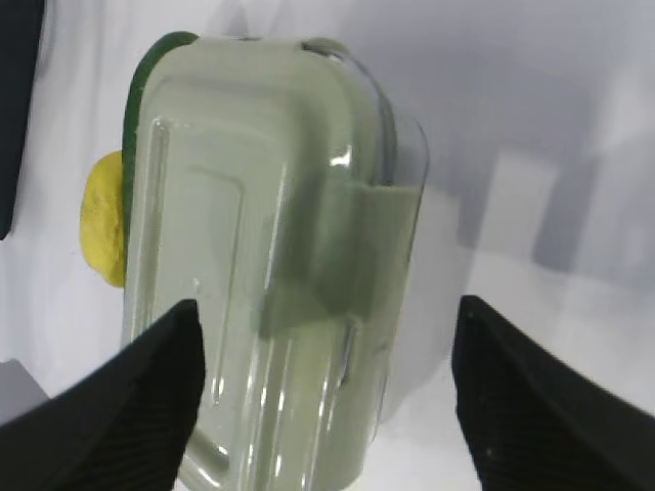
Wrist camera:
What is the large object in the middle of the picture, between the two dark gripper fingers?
A pale green box-like container

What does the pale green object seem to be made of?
Smooth plastic

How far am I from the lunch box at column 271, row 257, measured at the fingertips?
24 mm

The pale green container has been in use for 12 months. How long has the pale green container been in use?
12 months

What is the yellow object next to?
The yellow object is next to a dark green object, on the left side of the pale green container.

